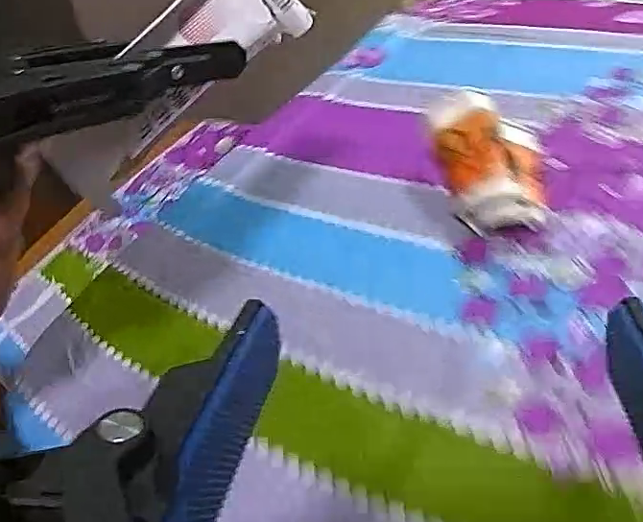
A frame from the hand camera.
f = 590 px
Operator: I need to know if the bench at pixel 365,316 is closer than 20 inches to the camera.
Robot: Yes.
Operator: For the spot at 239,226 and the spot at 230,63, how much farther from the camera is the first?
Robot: It's 4.5 inches deeper.
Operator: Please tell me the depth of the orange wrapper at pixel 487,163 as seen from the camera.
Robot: Roughly 11.8 inches from the viewpoint.
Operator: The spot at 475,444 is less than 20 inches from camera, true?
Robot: Yes.
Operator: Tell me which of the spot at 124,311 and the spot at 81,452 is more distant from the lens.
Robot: I'd go with the spot at 124,311.
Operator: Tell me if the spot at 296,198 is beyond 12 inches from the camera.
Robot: Yes.
